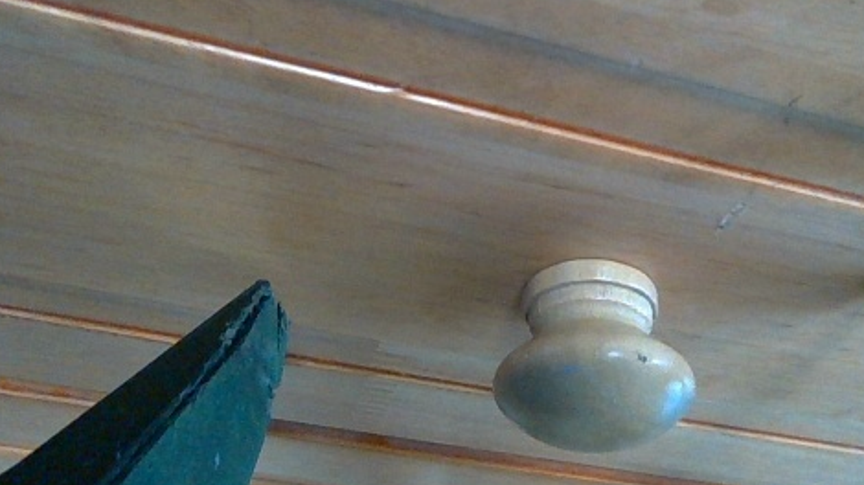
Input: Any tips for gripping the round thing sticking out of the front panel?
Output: Grip its narrow neck, pull straight.
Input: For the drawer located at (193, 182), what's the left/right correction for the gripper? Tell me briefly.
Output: Something like 4.5 cm left.
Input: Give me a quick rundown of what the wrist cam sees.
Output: The view is a tilted close-up of light wooden panels separated by thin orange-brown lines. A rounded, glossy wooden knob sticks out on the right. A dark green, pointed piece, likely a gripper finger, comes in from the lower left.
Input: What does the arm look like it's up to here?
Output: Probably opening or closing a drawer.
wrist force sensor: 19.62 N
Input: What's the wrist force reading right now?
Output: The wrist force sensor reads 19.62 N.
